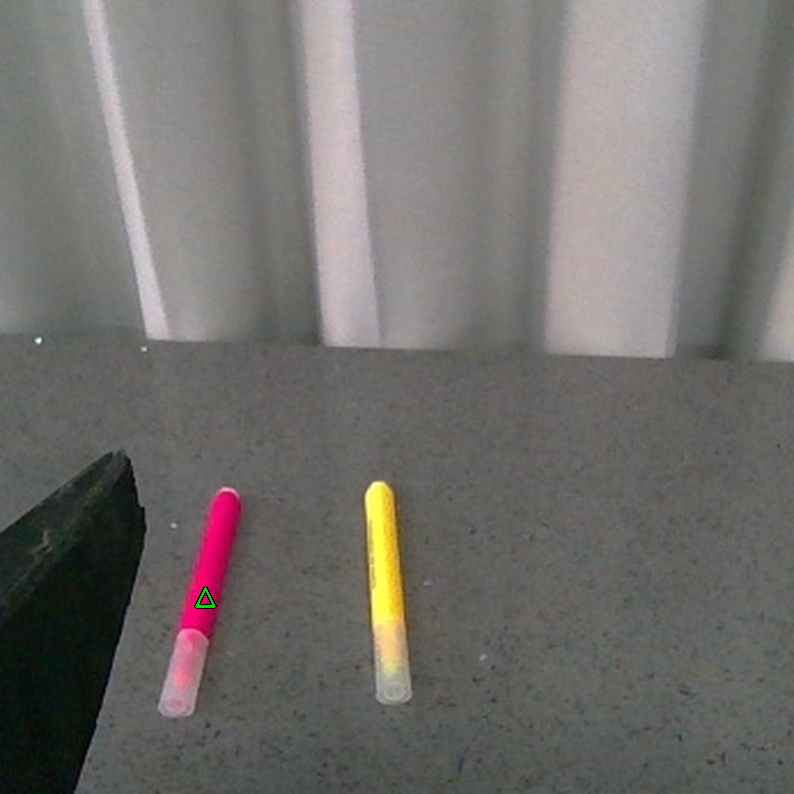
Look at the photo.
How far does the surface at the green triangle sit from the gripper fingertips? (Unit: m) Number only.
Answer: 0.386
